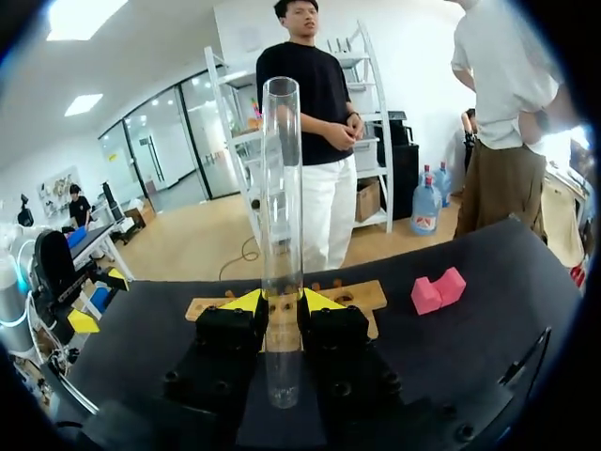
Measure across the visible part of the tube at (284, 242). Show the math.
Actual span ≈ 1.9 cm
Edges: (261, 243), (302, 242)
Span in the image = √((302 − 261)² + (243 − 242)²) = 41 px
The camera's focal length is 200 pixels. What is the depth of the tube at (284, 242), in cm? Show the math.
Depth = focal length × actual span / span in the image = 200 × 1.9 / 41 = 9.3 cm
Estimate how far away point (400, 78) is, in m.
1.340
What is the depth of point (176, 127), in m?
2.953
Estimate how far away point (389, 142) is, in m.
1.257
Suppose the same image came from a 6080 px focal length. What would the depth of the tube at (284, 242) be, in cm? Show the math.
Depth = focal length × actual span / span in the image = 6080 × 1.9 / 41 = 281.8 cm
